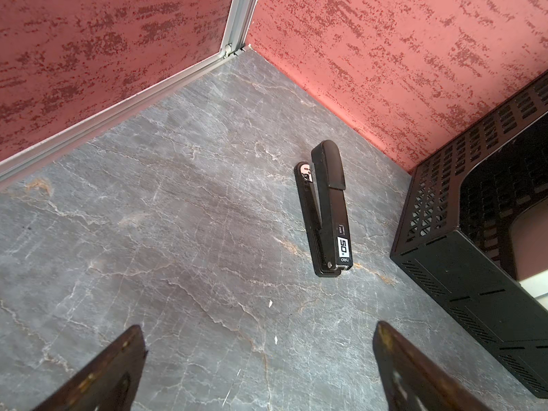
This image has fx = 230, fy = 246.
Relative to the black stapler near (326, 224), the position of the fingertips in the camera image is lower.
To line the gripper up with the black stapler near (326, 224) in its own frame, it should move 7.5 cm to the right and 4.8 cm down.
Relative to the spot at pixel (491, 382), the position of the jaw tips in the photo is higher.
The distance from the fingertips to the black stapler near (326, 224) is 18.1 cm.
